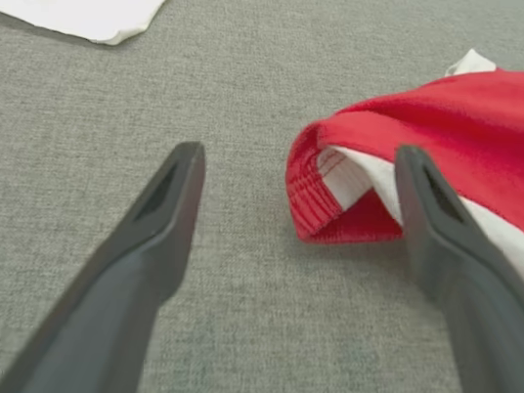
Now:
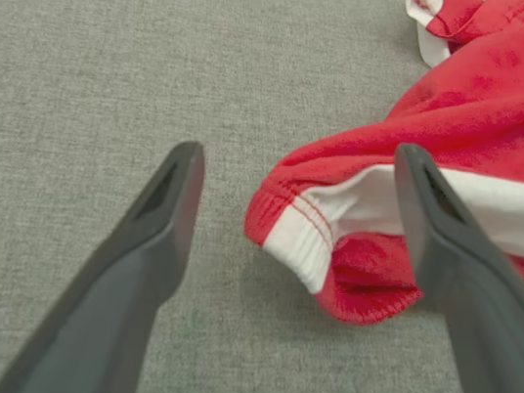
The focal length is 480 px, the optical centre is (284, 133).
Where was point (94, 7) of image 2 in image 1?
[77, 131]
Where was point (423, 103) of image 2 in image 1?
hidden
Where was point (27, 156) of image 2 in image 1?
out of view
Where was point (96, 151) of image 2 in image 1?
hidden
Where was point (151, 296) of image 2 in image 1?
on the gripper
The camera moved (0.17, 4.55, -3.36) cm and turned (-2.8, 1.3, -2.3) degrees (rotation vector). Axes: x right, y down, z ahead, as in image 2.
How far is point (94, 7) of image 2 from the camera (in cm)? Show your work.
In image 1: (77, 131)
Lens distortion: small
Corrected for the turn = (77, 131) rotated by (2.8, -1.3, 2.3) degrees = (64, 99)
Parallax in y = 99 − 7 = 92 px
Pixels from centre = 99 − 133 = -34 px
Depth = (focal length × move down − pixels from centre × move ahead) / parallax = (480 × 4.55 − (-34) × (-3.36)) / 92 = (2184 − 114.24) / 92 = 2069.76 / 92 = 22.5 cm
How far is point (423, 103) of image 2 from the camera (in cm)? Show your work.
In image 1: hidden, so can't triangulate
Depth by eye ≈ 17.6 cm
